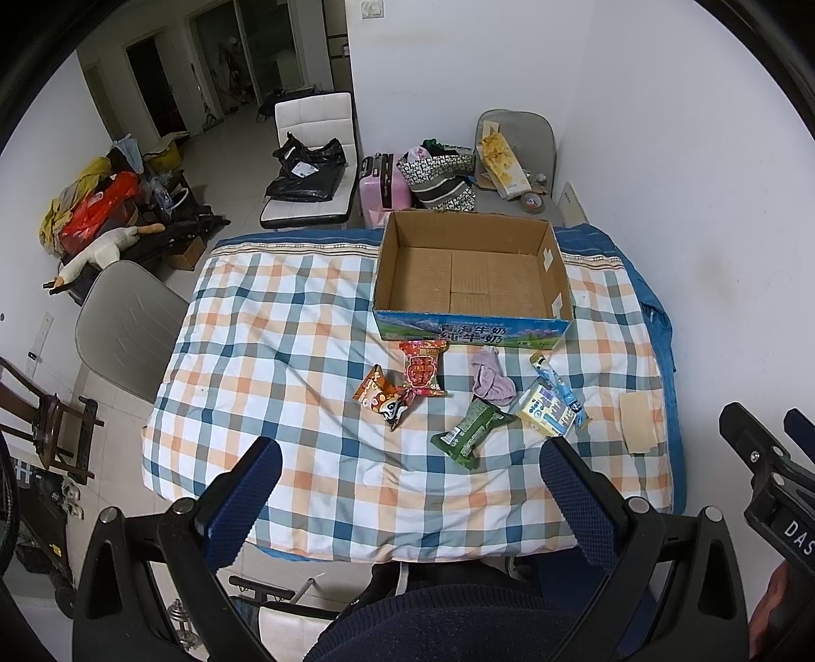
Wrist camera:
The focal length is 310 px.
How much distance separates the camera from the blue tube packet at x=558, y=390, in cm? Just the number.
53.6
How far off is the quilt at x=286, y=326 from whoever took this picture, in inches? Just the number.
23.7
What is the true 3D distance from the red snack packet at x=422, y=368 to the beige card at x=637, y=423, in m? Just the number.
0.457
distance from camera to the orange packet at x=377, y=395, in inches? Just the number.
19.7
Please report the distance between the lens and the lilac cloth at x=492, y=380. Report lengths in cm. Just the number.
51.4
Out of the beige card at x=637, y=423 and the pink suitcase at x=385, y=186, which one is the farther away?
pink suitcase
